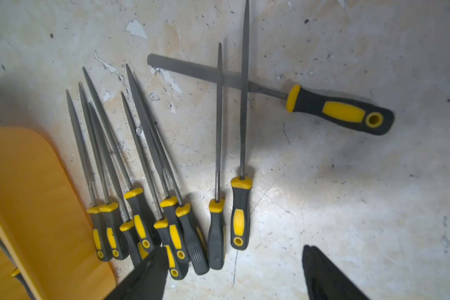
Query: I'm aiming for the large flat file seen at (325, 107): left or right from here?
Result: right
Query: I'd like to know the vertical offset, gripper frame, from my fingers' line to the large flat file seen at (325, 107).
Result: up 6.4cm
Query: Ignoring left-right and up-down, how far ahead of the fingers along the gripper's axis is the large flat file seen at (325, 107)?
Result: 5.0cm
